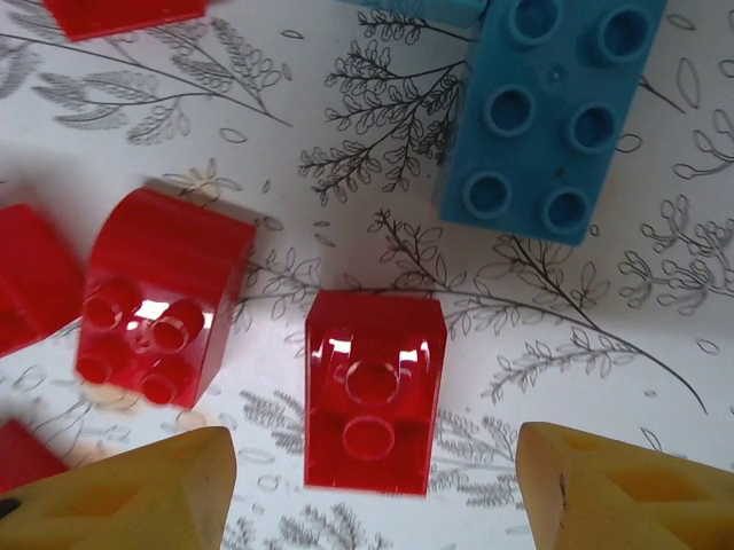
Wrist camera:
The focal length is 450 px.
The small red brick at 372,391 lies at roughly 105 mm from the camera.
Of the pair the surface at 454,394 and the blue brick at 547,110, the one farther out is the surface at 454,394.
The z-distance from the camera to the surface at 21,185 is 117 mm.
